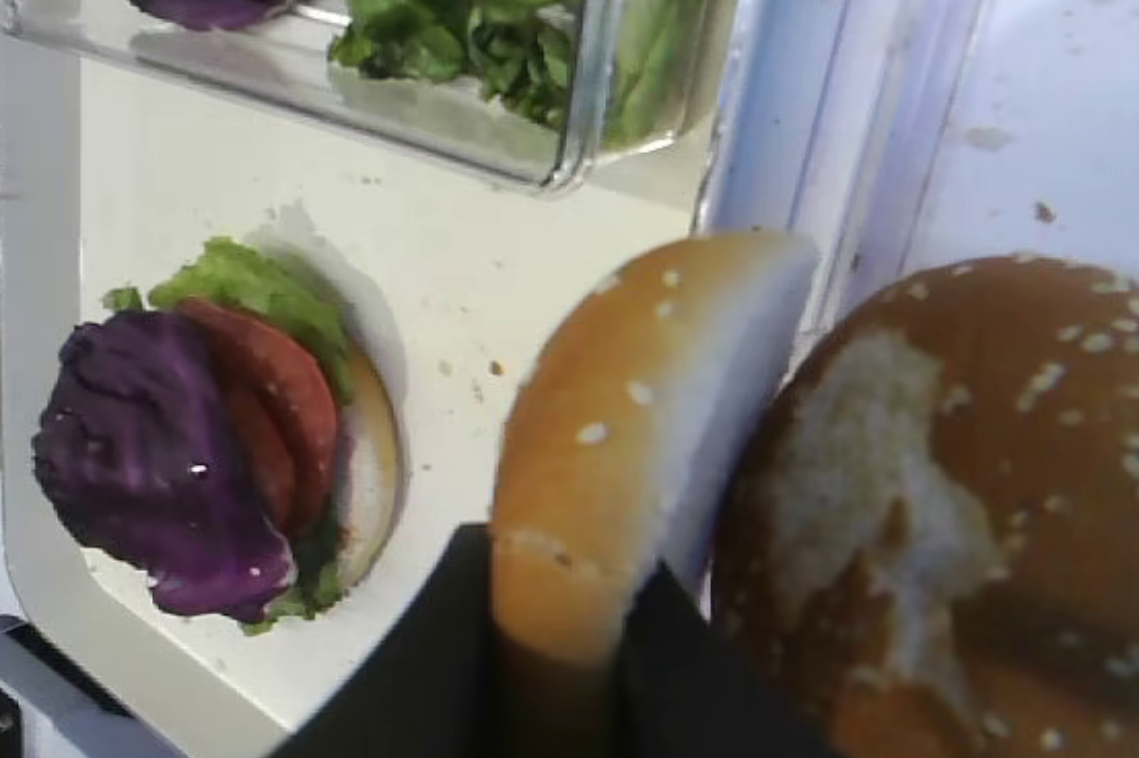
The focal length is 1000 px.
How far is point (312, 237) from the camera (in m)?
0.29
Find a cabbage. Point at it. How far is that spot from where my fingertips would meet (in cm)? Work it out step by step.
Where the fingertips would meet: pixel (553, 603), depth ≈ 11.9 cm
Cabbage: pixel (141, 464), depth ≈ 25.8 cm
Forward = object depth - fingertip depth = 25.8 - 11.9 = 13.9 cm
Right of the fingertips ≈ -10.6 cm
Down from the fingertips ≈ 0.3 cm
Total distance = √(forward² + right² + down²) = √(13.9² + (-10.6)² + 0.3²) = 17.5 cm
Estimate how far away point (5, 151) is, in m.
0.33
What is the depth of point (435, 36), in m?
0.23
